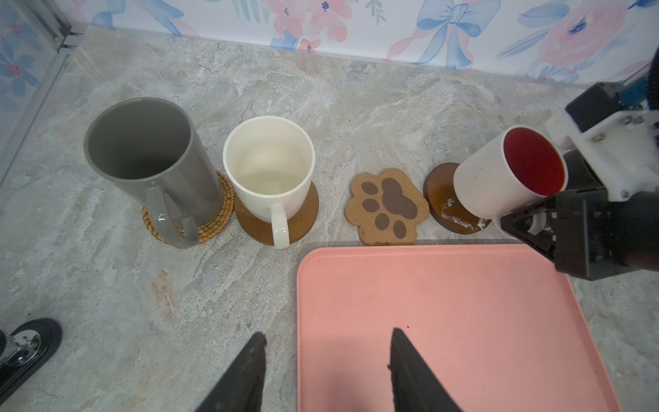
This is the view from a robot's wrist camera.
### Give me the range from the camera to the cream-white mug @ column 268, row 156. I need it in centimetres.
about 26.1cm

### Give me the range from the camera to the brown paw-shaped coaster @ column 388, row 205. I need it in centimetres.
about 32.3cm

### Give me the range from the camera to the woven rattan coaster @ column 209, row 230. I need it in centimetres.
about 27.8cm

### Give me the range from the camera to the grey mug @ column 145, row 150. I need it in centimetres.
about 23.1cm

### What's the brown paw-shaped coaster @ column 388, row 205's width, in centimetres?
about 11.9cm

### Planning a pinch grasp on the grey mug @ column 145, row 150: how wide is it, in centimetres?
about 7.0cm

